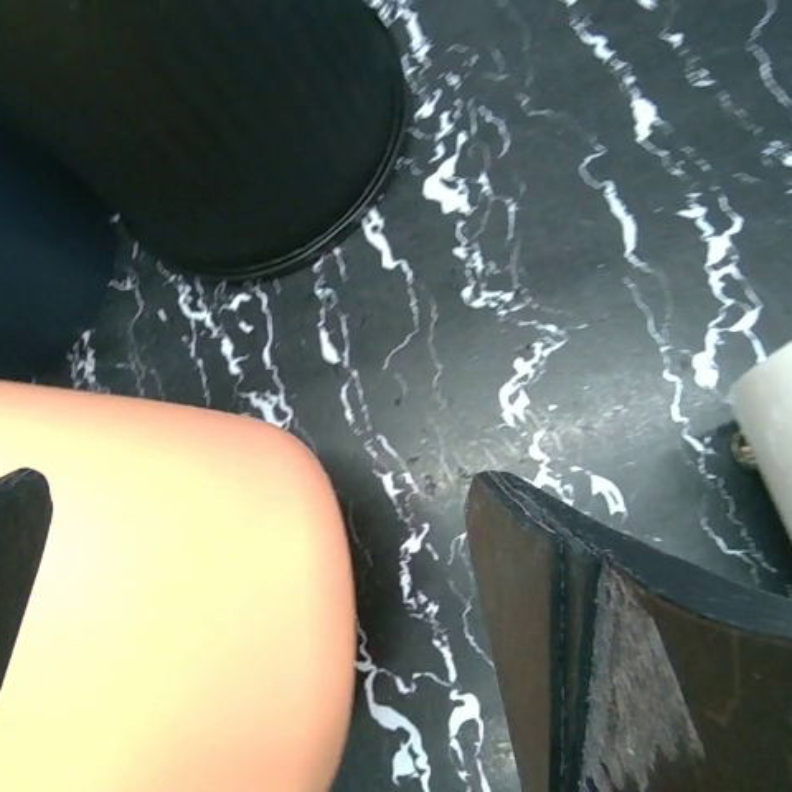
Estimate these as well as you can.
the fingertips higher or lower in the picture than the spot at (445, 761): Higher.
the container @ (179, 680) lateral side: Left.
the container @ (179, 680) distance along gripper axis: 0.9 cm.
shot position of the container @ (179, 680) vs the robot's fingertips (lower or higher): Lower.
